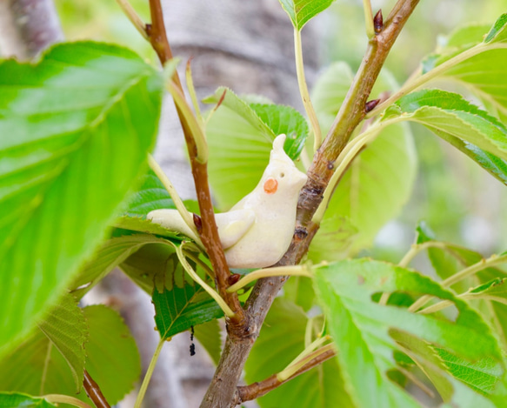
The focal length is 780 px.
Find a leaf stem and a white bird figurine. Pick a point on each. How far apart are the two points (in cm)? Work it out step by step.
Leaf stem: at (305, 90), depth ≈ 23.1 cm
White bird figurine: at (255, 216), depth ≈ 21.9 cm
Gap across the image ≈ 4.0 cm
Depth gap = 23.1 - 21.9 = 1.2 cm
Straight-line distance = sqrt(gap across the image^2 + depth gap^2) = sqrt(4.0^2 + 1.2^2) = 4.2 cm
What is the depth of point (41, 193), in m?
0.166
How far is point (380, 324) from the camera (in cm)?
18.2
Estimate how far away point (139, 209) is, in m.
0.242
